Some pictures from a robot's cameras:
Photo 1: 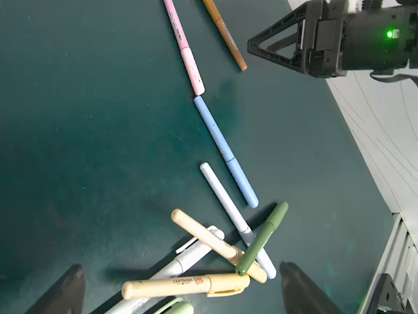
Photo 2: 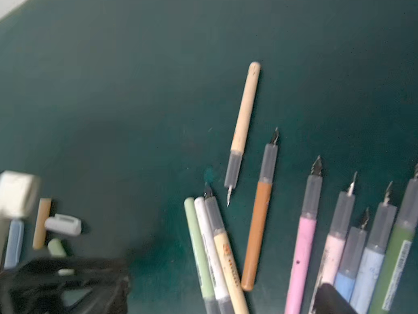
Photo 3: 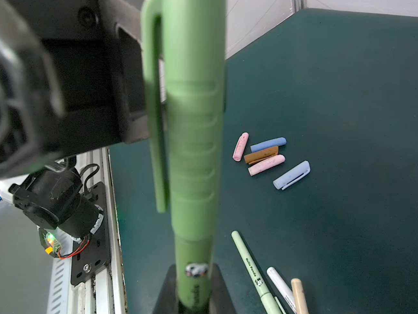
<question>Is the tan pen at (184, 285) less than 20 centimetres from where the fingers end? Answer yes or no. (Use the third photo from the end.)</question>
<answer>yes</answer>
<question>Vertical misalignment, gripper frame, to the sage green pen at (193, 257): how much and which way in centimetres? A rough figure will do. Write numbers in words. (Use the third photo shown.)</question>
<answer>up by four centimetres</answer>
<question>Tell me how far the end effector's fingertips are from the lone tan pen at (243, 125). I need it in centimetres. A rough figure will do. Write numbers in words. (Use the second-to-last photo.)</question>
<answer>seventeen centimetres</answer>
